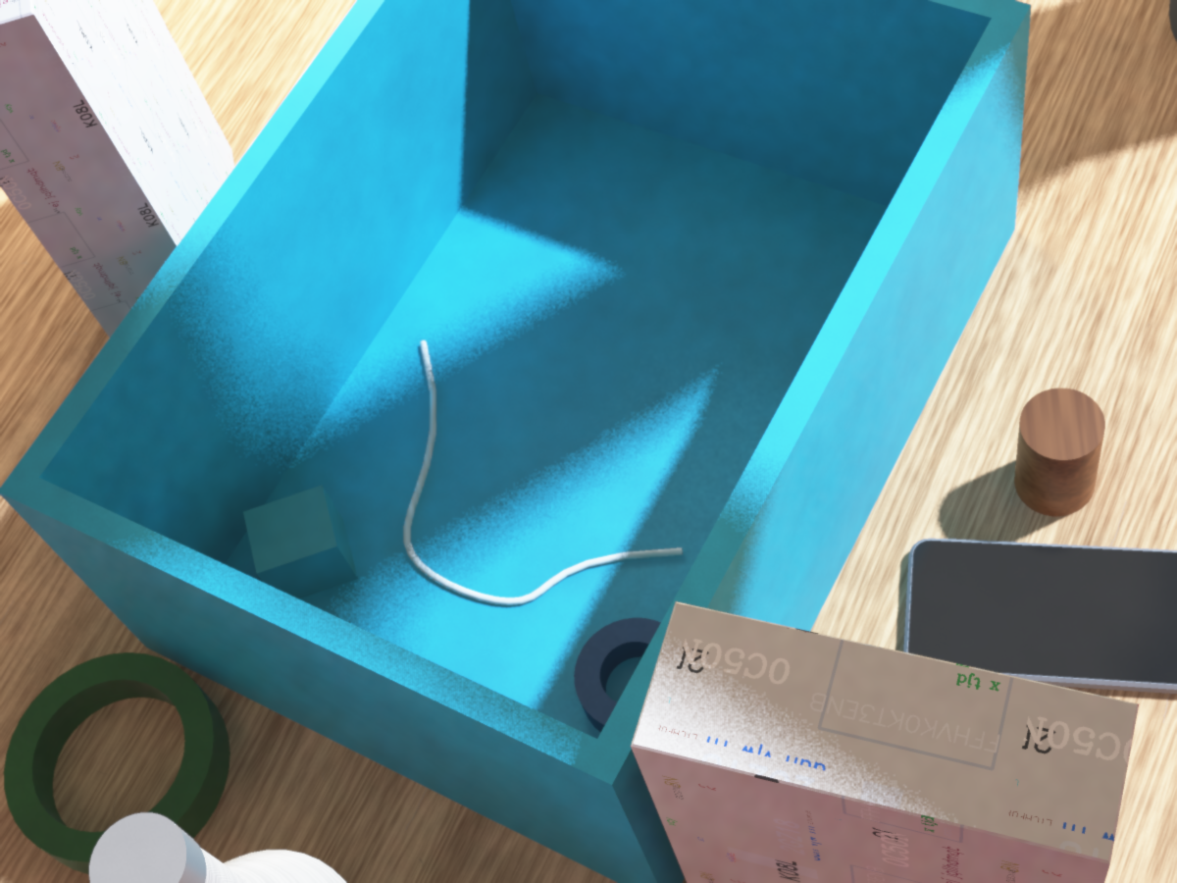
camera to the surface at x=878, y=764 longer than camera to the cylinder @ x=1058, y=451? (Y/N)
N

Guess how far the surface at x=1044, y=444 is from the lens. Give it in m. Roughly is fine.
0.82 meters, roughly.

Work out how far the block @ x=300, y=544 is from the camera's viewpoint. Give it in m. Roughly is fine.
Its depth is about 0.88 meters.

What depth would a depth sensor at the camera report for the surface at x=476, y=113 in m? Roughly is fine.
About 0.99 meters from the camera.

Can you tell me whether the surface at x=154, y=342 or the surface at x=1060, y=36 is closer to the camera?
It's the surface at x=154, y=342.

